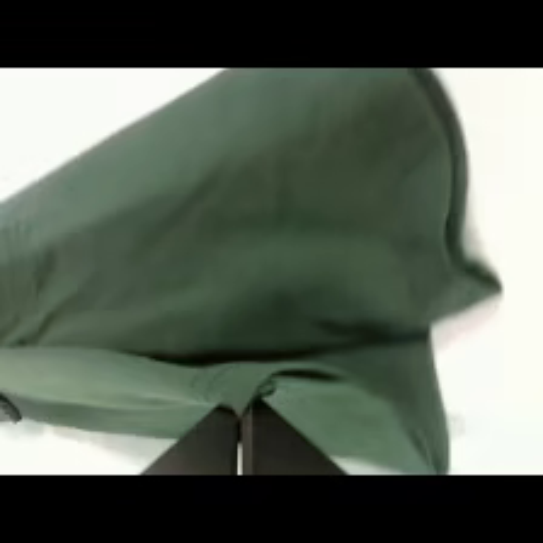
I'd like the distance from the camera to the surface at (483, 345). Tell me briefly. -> Looks like 9.1 inches.
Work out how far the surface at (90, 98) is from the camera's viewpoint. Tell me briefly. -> 15.6 inches from the camera.
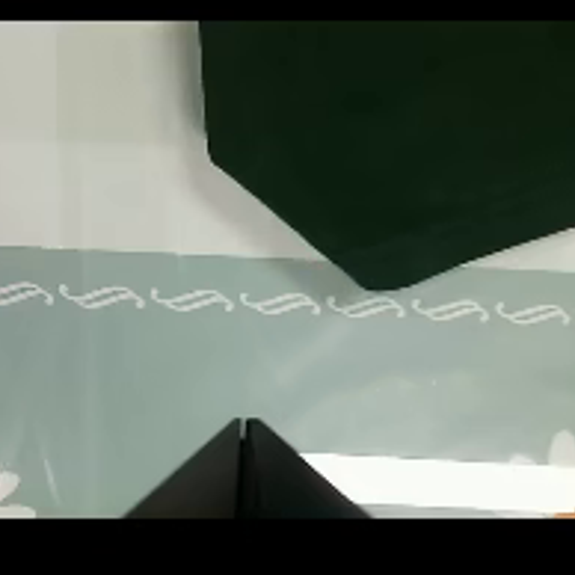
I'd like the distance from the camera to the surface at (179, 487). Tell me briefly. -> Looks like 5.6 inches.
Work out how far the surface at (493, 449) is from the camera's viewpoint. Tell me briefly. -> 12.9 inches from the camera.
